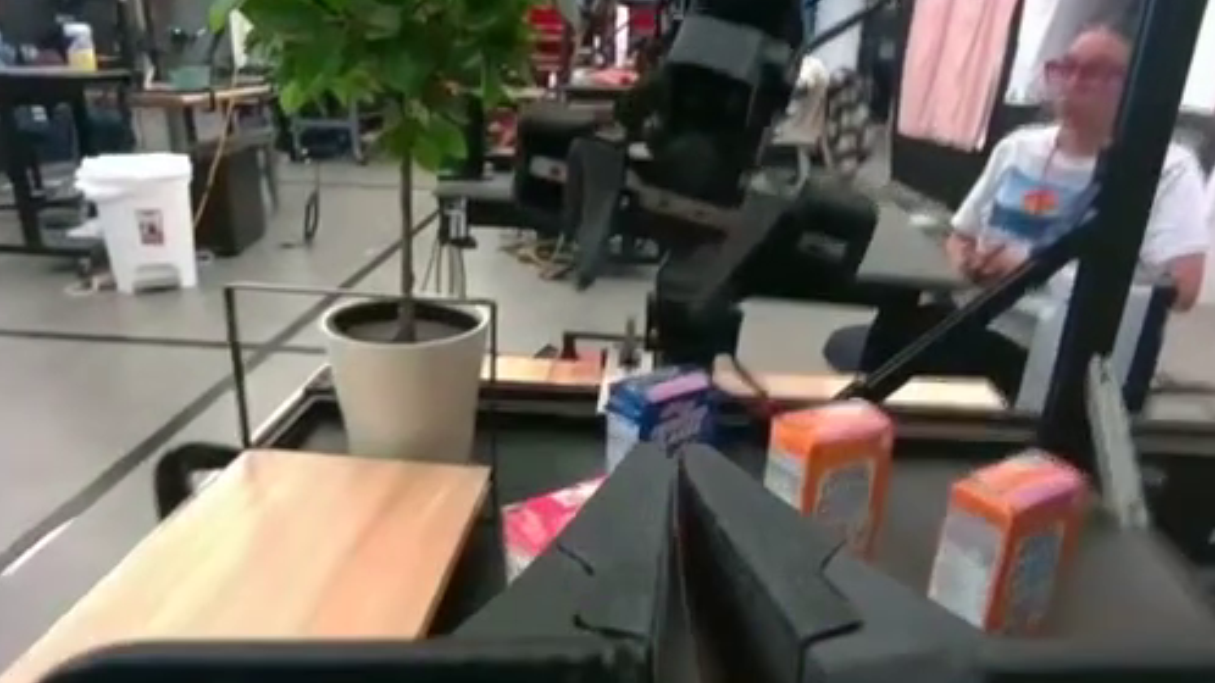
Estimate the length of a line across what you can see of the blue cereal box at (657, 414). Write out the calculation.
Real size ≈ 8.1 cm
Edges: (609, 425), (714, 402)
Size in the image = √((714 - 609)² + (425 - 402)²) = 107 px
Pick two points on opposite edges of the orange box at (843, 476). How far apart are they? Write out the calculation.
Real size ≈ 8.4 cm
Edges: (766, 466), (887, 482)
Size in the image = √((887 - 766)² + (482 - 466)²) = 122 px
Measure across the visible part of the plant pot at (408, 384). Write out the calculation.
Real size ≈ 11.3 cm
Edges: (332, 375), (478, 384)
Size in the image = √((478 - 332)² + (384 - 375)²) = 146 px
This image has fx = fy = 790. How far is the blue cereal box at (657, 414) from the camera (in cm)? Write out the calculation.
Depth = focal length · real size / size in the image = 790 · 8.1 / 107 = 59.8 cm
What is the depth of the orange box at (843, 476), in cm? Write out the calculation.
Depth = focal length · real size / size in the image = 790 · 8.4 / 122 = 54.4 cm
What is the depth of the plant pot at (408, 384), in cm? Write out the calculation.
Depth = focal length · real size / size in the image = 790 · 11.3 / 146 = 61.1 cm
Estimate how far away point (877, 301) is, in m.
1.100
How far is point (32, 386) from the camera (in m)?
2.747
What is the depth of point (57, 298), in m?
3.577
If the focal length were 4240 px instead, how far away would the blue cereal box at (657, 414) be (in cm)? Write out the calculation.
Depth = focal length · real size / size in the image = 4240 · 8.1 / 107 = 321.0 cm
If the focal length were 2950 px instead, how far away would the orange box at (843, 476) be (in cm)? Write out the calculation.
Depth = focal length · real size / size in the image = 2950 · 8.4 / 122 = 203.1 cm
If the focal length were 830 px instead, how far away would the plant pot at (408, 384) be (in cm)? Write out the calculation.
Depth = focal length · real size / size in the image = 830 · 11.3 / 146 = 64.2 cm
